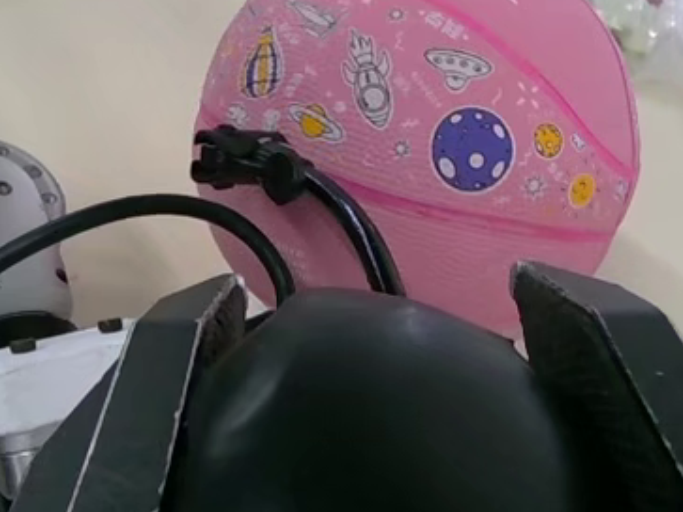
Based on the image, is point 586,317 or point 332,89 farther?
point 332,89

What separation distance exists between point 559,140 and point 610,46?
5.0cm

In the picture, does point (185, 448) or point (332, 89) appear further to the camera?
point (332, 89)

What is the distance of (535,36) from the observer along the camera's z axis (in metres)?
0.233

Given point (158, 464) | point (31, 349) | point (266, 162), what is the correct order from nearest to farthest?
1. point (158, 464)
2. point (31, 349)
3. point (266, 162)

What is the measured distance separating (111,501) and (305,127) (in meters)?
0.178

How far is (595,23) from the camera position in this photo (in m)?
0.253

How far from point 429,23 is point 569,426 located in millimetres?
178

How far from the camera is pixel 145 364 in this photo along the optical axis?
71mm

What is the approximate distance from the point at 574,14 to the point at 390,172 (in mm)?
89

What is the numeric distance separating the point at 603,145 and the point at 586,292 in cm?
17.5

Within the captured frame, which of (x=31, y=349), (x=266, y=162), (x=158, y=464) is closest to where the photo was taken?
(x=158, y=464)

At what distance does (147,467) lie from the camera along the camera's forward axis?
0.201 ft

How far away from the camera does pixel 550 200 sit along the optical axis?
232 millimetres

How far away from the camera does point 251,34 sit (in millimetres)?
249

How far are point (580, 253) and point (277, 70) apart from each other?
118 millimetres

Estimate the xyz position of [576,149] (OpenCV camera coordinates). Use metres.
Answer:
(0.074, -0.034, 0.234)

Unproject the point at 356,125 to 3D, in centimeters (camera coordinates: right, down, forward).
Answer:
(0.5, -4.0, 22.2)

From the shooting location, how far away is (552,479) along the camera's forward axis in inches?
2.52

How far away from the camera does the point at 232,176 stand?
21.1 cm

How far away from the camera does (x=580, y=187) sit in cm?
23.7

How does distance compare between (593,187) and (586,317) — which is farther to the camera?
(593,187)

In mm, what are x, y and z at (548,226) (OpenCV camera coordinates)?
(66, -9, 236)
